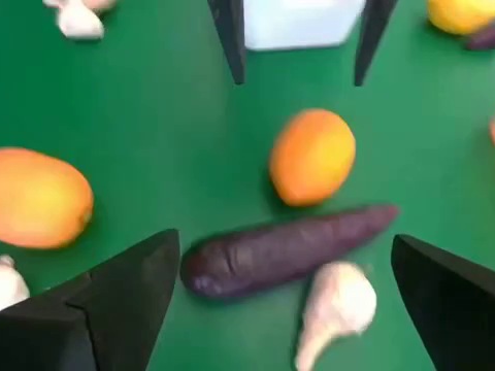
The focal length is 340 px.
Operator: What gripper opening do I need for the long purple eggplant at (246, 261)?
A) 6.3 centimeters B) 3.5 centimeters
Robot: B
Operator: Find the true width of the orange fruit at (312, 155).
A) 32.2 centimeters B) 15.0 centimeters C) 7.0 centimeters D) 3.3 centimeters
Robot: C
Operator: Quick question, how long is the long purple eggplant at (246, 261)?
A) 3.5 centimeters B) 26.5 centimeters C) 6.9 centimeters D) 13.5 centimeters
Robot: D
